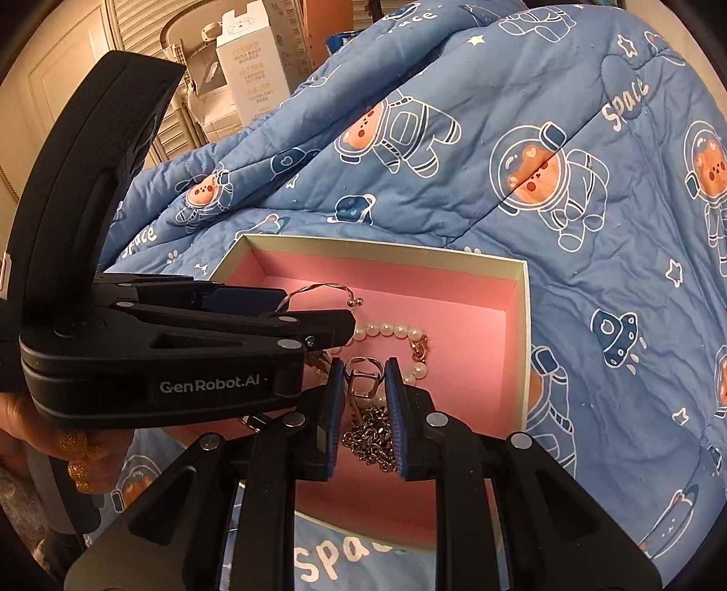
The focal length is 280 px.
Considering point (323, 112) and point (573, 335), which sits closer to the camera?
point (573, 335)

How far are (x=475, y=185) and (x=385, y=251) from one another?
0.097m

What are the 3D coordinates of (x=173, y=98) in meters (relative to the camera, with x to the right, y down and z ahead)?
(-0.802, -0.826, 0.761)

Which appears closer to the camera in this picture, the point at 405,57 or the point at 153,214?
the point at 405,57

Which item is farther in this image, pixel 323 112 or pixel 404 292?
pixel 323 112

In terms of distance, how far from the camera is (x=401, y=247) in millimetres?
160

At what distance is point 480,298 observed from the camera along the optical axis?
0.566 ft

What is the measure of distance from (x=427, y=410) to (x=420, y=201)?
0.174 m

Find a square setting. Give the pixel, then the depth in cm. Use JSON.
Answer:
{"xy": [364, 381], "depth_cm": 16.2}

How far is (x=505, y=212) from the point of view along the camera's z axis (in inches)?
7.49

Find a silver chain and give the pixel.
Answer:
(373, 432)

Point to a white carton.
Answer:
(252,59)

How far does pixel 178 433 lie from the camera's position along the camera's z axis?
0.115m

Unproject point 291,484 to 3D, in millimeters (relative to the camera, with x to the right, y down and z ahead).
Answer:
(-17, 46, 54)

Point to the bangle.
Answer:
(318, 287)

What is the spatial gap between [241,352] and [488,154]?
0.205m

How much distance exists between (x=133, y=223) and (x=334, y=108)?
28.3cm

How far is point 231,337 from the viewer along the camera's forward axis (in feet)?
0.229

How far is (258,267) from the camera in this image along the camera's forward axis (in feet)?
0.725

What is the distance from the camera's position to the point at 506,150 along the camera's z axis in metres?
0.167

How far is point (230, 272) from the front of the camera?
7.46 inches
